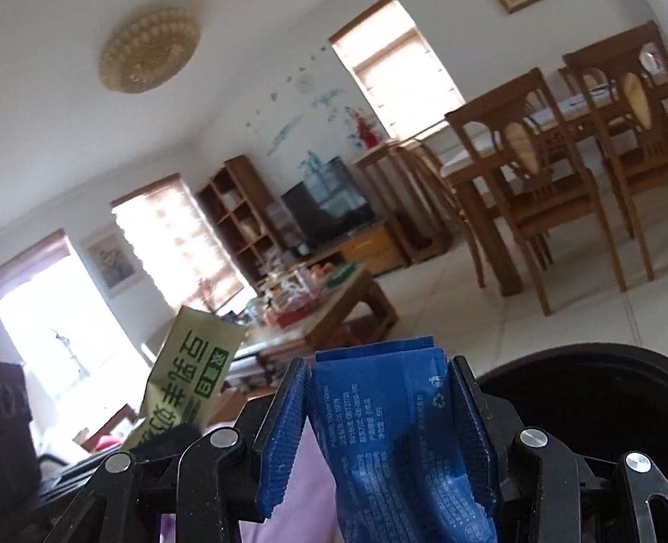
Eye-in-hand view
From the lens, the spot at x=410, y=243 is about 3.45 m away.
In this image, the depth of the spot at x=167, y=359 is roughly 0.21 m.
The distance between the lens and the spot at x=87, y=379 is 3.01 m.
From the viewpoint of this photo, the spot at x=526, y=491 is 0.06 m away.
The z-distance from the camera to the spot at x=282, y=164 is 4.32 m.
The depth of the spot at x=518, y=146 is 1.26 m.
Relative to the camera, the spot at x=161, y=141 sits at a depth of 4.23 m.
